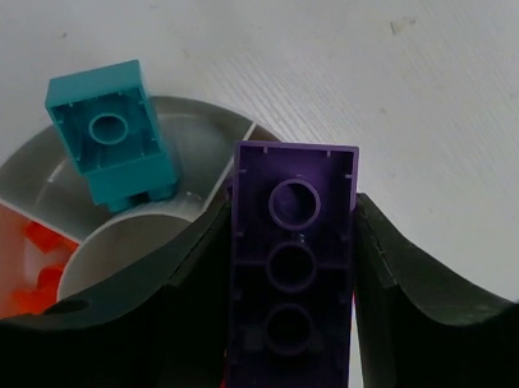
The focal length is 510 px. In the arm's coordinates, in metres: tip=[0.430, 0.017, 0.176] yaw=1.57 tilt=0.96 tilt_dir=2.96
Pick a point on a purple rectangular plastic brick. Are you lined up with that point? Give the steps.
Purple rectangular plastic brick: at (290, 269)
Going straight down, the gripper lands at: (294, 209)
Gap right in the picture ≈ -0.005 m
Gap up in the picture ≈ -0.014 m
Picture right, in the arm's axes = (cos(yaw), sin(yaw)) = (cos(1.57), sin(1.57)) = (0.001, 1.000)
Picture up, in the arm's axes = (-sin(yaw), cos(yaw)) = (-1.000, 0.001)
Move = gap right × picture right + gap up × picture up = -0.005 × (0.001, 1.000) + (-0.014) × (-1.000, 0.001) = (0.014, -0.005) m
New position = tip + move = (0.430, 0.017) + (0.014, -0.005) = (0.444, 0.012) m
Length of the move = √(0.014² + (-0.005)²) = 0.015 m
Lined up (within 0.02 m)? 0.015 < 0.02, so yes
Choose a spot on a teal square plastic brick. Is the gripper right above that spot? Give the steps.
Teal square plastic brick: at (111, 134)
Going straight down, the gripper lands at: (294, 209)
Gap right in the picture ≈ -0.057 m
Gap up in the picture ≈ 0.025 m
Picture right, in the arm's axes = (cos(yaw), sin(yaw)) = (cos(1.57), sin(1.57)) = (0.001, 1.000)
Picture up, in the arm's axes = (-sin(yaw), cos(yaw)) = (-1.000, 0.001)
Move = gap right × picture right + gap up × picture up = -0.057 × (0.001, 1.000) + 0.025 × (-1.000, 0.001) = (-0.025, -0.057) m
New position = tip + move = (0.430, 0.017) + (-0.025, -0.057) = (0.405, -0.040) m
Length of the move = √((-0.025)² + (-0.057)²) = 0.062 m
Lined up (within 0.02 m)? 0.062 ≥ 0.02, so no
